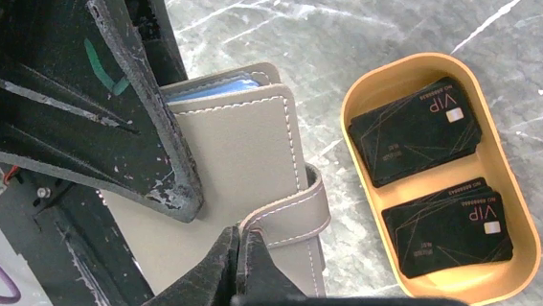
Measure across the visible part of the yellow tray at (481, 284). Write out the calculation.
Actual size ≈ 19.0 cm
Edge pixels: (394, 62), (484, 303)
Size in the image = √((484 − 394)² + (303 − 62)²) = 257 px
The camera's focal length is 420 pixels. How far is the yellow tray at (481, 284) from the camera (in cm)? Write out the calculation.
Depth = focal length × actual size / size in the image = 420 × 19.0 / 257 = 31.1 cm
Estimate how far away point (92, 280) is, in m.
0.427
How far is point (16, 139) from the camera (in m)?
0.129
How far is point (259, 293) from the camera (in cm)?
8.7
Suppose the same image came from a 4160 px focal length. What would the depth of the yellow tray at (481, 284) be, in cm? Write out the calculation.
Depth = focal length × actual size / size in the image = 4160 × 19.0 / 257 = 307.5 cm
